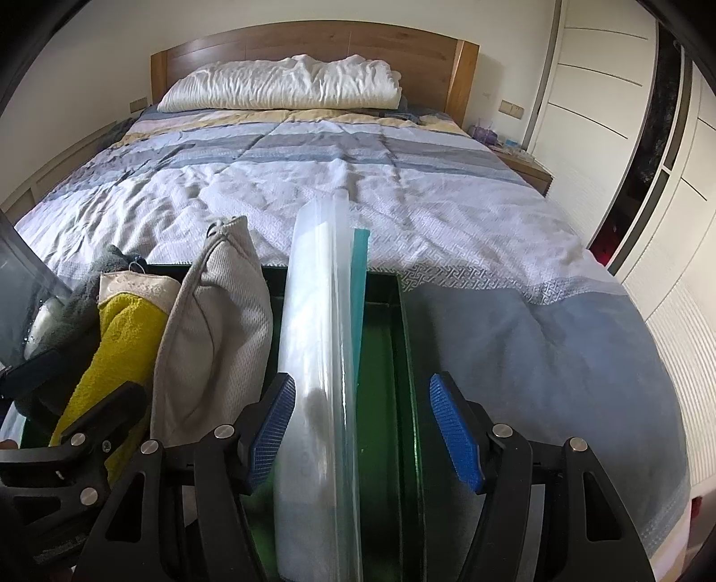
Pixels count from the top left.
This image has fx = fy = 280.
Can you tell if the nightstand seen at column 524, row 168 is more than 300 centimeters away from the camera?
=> nope
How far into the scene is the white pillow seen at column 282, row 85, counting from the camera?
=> 74.2 centimeters
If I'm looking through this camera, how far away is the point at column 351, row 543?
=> 8.7 centimeters
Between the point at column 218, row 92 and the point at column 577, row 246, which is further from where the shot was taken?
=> the point at column 218, row 92
